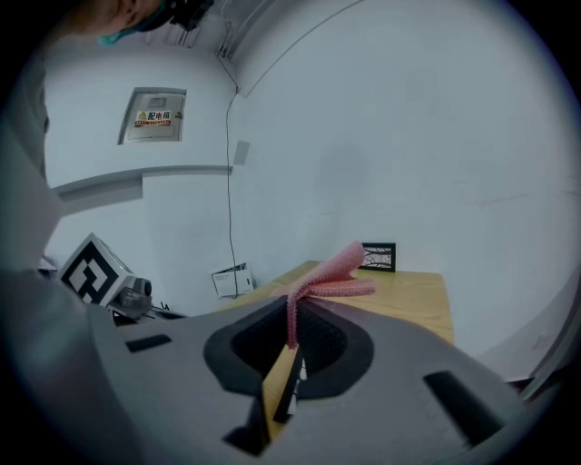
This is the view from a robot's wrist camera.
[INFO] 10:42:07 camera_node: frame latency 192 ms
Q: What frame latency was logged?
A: 192 ms
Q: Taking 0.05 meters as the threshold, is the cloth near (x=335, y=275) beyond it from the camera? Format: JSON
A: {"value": true}
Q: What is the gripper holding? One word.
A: Cloth
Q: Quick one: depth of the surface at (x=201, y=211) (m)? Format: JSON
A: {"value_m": 0.897}
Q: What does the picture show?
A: A gripper holds a pink cloth in front of a wooden table in a white-walled room.
